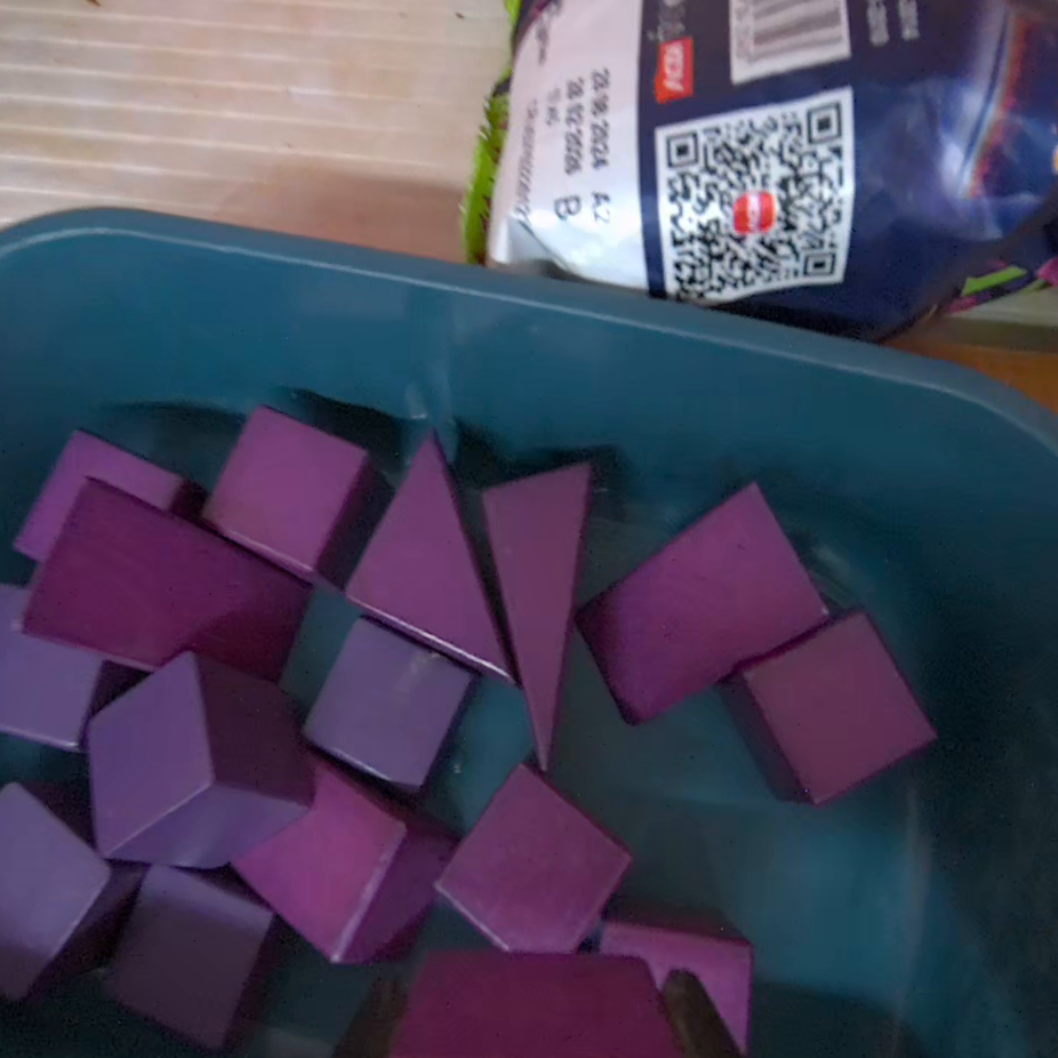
[INFO] estimated width of the purple brick near (720, 599): 1.1 inches
[INFO] the purple brick near (720, 599) observed depth: 6.5 inches
[INFO] length (the purple brick near (720, 599)): 1.9 inches
